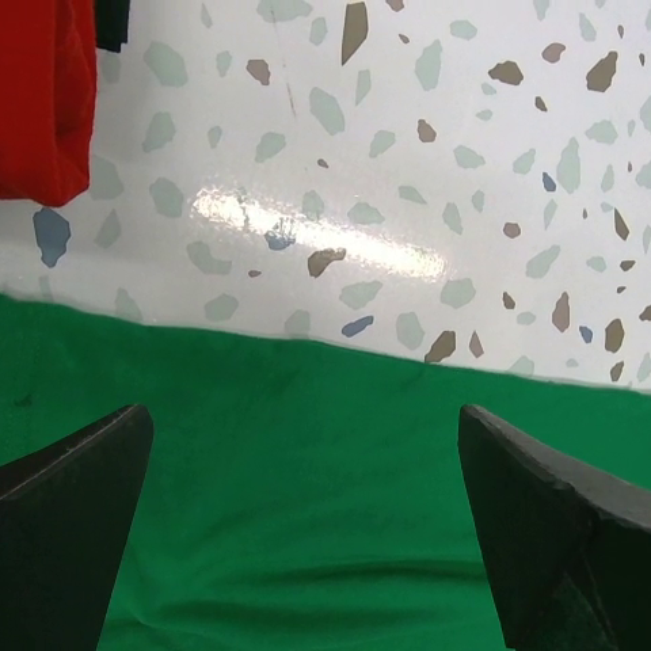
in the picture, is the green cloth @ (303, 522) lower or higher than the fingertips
lower
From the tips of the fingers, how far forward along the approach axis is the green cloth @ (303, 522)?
1.6 cm
